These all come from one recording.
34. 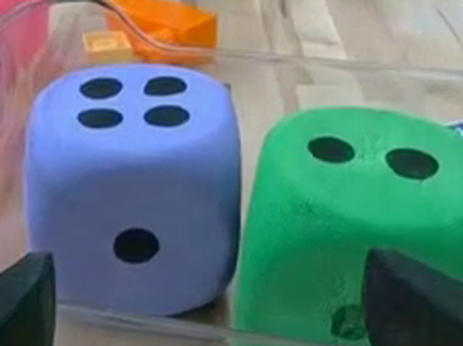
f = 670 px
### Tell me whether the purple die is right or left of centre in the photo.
left

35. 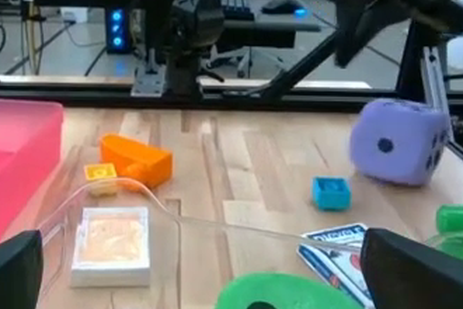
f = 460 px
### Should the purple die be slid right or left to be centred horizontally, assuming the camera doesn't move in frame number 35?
left

